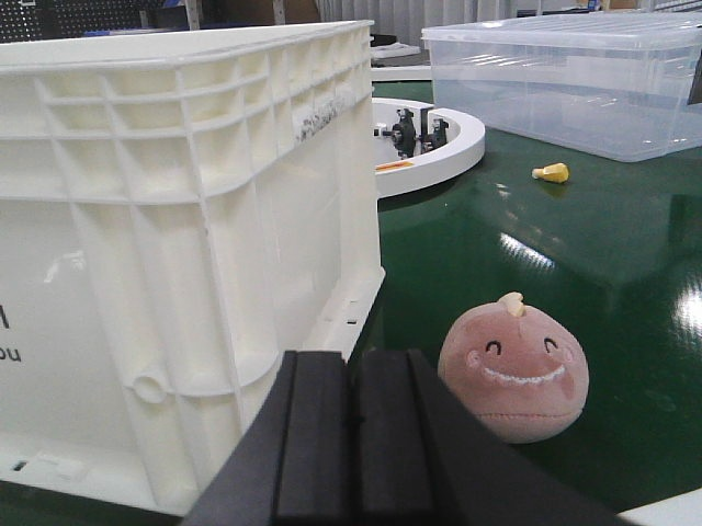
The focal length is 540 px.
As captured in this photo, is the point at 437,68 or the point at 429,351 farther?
the point at 437,68

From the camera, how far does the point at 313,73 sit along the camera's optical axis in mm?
293

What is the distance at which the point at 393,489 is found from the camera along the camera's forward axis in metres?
0.074

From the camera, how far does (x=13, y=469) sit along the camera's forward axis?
11.58 inches

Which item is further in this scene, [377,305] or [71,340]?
[377,305]

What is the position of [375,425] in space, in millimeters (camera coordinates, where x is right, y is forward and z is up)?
(4, 86, -28)

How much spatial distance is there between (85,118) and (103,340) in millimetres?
92

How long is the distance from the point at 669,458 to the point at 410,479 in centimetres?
28.1

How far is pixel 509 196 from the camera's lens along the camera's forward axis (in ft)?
2.257

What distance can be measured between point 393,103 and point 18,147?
3.392 ft

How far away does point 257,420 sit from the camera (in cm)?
8.7

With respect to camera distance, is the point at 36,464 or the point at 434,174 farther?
the point at 434,174

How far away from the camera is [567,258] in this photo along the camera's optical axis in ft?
1.708

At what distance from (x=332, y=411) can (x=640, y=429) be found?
0.288 m

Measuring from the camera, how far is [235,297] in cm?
22.7

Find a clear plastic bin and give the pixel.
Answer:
[570, 77]

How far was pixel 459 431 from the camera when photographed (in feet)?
0.264

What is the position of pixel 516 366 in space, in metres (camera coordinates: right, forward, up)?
(0.085, 0.280, -0.062)
